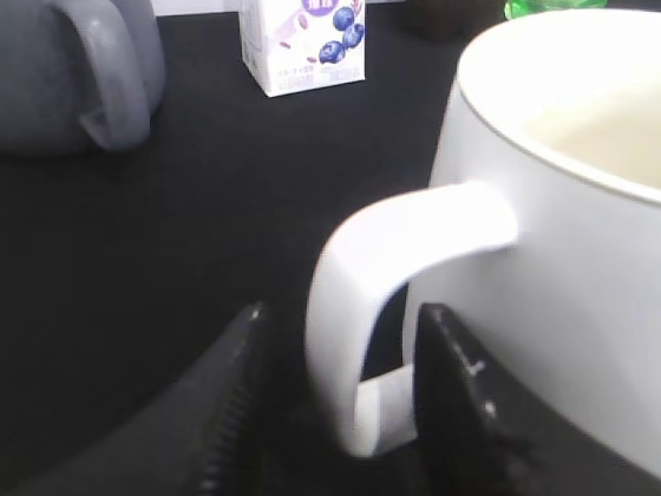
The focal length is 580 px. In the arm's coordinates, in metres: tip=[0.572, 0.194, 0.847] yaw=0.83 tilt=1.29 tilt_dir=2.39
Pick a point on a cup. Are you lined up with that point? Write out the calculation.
Cup: pixel (614, 284)
Going straight down, the gripper lands at: (336, 439)
Gap right in the image ≈ 0.035 m
Gap up in the image ≈ -0.017 m, after correcting for the viewing angle (in raw pixels, the point is above the landing spot)
Image right, in the arm's axes = (cos(yaw), sin(yaw)) = (cos(0.83), sin(0.83)) = (0.675, 0.738)
Image up, in the arm's axes = (-sin(yaw), cos(yaw)) = (-0.738, 0.675)
Move = gap right · image right + gap up · image up = 0.035 · (0.675, 0.738) + (-0.017) · (-0.738, 0.675) = (0.036, 0.014) m
Goal = tip + move = (0.572, 0.194) + (0.036, 0.014) = (0.608, 0.208) m
Length of the move = √(0.036² + 0.014²) = 0.039 m
Lined up (within 0.02 m)? 0.039 ≥ 0.02, so no
